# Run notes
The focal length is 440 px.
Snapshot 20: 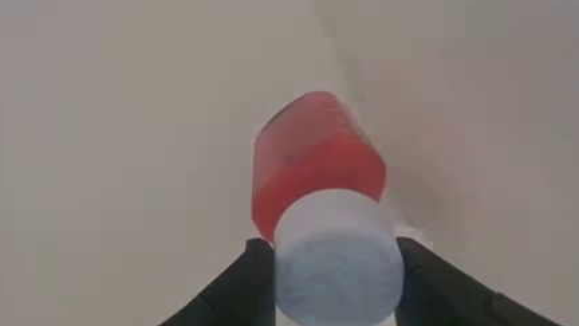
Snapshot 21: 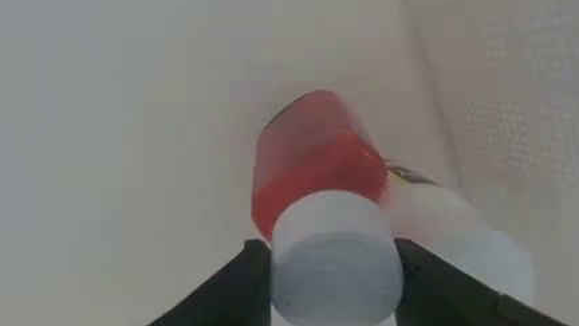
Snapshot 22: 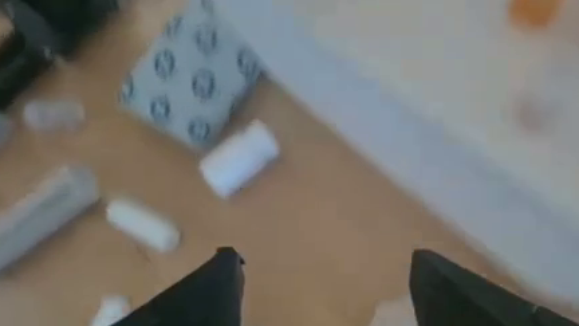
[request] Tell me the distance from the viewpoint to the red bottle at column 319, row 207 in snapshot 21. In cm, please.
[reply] 10
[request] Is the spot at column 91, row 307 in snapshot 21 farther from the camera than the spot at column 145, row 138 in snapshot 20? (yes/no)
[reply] no
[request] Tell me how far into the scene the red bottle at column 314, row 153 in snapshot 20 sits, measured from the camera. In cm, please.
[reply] 13
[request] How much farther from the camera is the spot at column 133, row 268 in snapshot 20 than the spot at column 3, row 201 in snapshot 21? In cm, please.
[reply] 6
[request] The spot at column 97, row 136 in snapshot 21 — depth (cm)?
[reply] 19
